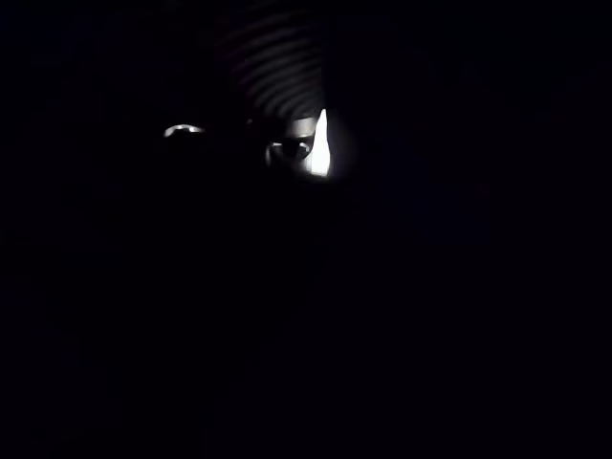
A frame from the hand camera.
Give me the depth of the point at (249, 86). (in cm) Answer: 6.2
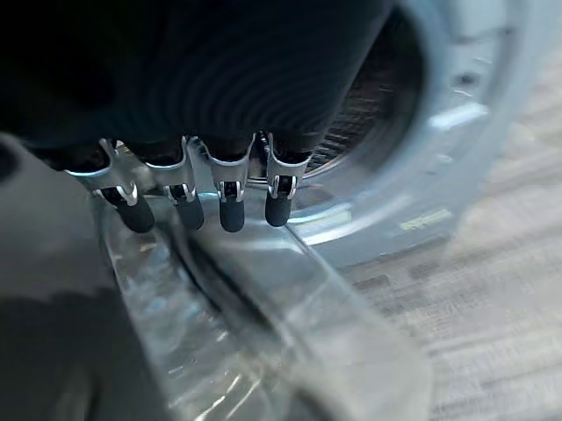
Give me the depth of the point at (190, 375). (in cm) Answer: 16.5
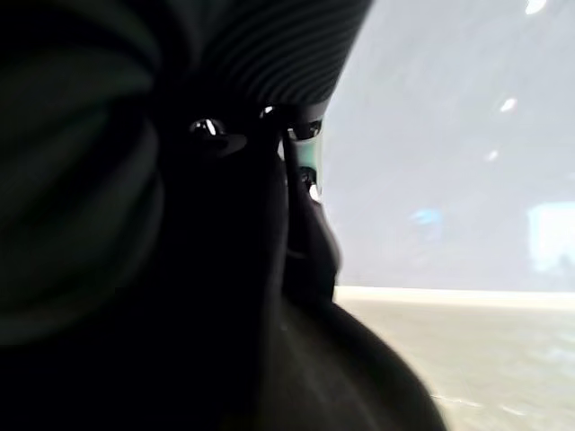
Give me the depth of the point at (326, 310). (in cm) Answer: 7.5
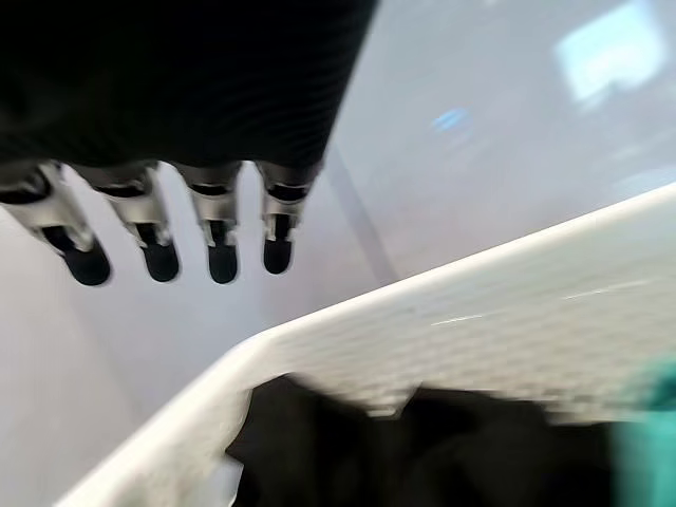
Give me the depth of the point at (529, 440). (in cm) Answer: 13.3
